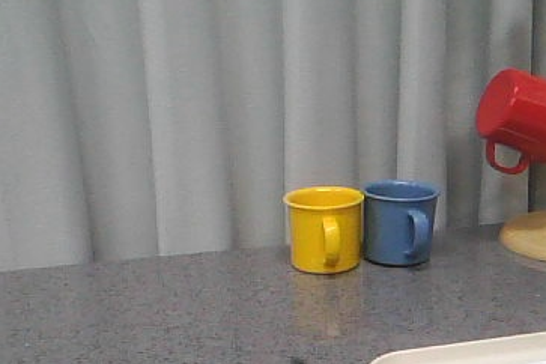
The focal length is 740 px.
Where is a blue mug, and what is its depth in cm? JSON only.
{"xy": [399, 208], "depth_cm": 67.9}
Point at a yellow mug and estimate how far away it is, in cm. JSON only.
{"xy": [325, 212], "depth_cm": 66.5}
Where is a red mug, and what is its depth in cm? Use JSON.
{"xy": [530, 112], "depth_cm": 65.9}
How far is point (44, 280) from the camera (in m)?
0.711
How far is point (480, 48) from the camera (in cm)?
76.9
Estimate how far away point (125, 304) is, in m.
0.646
